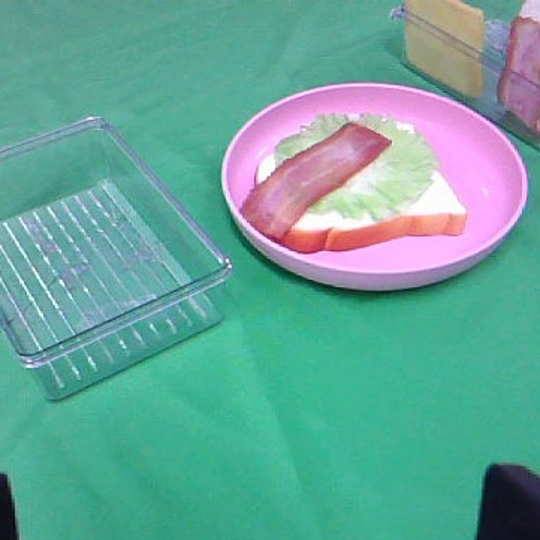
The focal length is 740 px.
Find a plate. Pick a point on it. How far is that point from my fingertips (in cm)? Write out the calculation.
Where the fingertips would meet: pixel (243, 520), depth ≈ 12.1 cm
Plate: pixel (480, 163), depth ≈ 54.6 cm
Forward = object depth − fingertip depth = 54.6 − 12.1 = 42.5 cm
Right of the fingertips ≈ 17.4 cm
Down from the fingertips ≈ -15.1 cm
Total distance = √(forward² + right² + down²) = √(42.5² + 17.4² + (-15.1)²) = 48.3 cm
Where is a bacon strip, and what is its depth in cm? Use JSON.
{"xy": [328, 163], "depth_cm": 52.3}
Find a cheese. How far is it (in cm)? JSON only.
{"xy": [450, 63], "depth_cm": 61.2}
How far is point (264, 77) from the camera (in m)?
0.658
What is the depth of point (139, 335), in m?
0.436
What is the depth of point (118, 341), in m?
0.430
